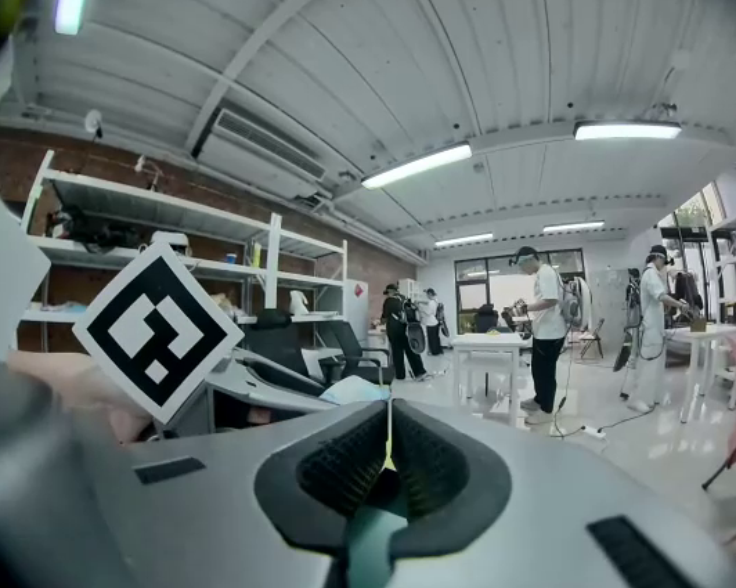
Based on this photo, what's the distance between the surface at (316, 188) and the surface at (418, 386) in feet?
10.6 feet.

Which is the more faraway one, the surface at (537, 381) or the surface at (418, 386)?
The surface at (418, 386).

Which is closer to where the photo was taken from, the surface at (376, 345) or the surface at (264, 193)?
The surface at (264, 193).

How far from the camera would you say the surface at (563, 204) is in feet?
9.2 feet.

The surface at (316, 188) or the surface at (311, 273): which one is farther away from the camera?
The surface at (311, 273).

